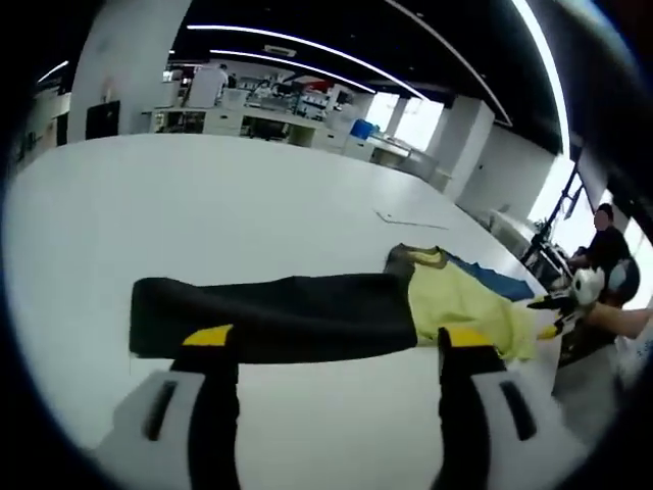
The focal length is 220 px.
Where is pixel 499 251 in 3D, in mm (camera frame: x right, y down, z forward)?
(674, 50, 701)

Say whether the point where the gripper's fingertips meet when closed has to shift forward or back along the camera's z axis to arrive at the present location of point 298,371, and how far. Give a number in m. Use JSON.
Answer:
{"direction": "forward", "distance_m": 0.044}

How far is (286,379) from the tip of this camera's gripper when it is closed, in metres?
0.090

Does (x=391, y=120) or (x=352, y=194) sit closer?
(x=352, y=194)

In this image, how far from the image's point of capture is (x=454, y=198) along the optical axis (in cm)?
439.7

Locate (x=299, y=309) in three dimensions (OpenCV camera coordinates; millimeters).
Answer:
(-40, 76, 221)

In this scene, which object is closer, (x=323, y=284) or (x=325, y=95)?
(x=323, y=284)

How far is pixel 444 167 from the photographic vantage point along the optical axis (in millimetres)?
4060

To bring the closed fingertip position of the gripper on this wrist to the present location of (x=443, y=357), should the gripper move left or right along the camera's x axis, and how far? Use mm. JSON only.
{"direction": "right", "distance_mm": 54}

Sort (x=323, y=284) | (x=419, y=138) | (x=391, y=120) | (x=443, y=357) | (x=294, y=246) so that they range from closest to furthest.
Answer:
(x=443, y=357)
(x=323, y=284)
(x=294, y=246)
(x=419, y=138)
(x=391, y=120)

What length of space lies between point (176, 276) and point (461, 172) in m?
5.025

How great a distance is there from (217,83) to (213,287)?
225.0 centimetres

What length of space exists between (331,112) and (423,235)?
2.456 metres

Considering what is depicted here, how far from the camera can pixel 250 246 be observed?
283 millimetres

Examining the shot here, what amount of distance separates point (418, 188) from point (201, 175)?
3.093ft

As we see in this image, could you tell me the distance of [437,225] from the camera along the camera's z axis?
63.0 cm

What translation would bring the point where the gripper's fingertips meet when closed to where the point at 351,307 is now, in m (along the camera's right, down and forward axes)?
(0.021, 0.030, 0.122)

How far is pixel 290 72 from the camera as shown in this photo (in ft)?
16.189

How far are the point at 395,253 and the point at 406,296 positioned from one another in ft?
0.330

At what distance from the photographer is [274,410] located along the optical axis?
12.8 centimetres

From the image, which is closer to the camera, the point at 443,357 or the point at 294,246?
the point at 443,357

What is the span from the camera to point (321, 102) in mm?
5396

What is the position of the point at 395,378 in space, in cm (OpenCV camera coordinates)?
(6.2, 14.6, 18.7)

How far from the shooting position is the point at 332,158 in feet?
2.952

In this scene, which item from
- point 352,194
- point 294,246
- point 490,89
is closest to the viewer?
point 294,246

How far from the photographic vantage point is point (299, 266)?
28.5 cm

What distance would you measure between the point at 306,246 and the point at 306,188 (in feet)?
0.779
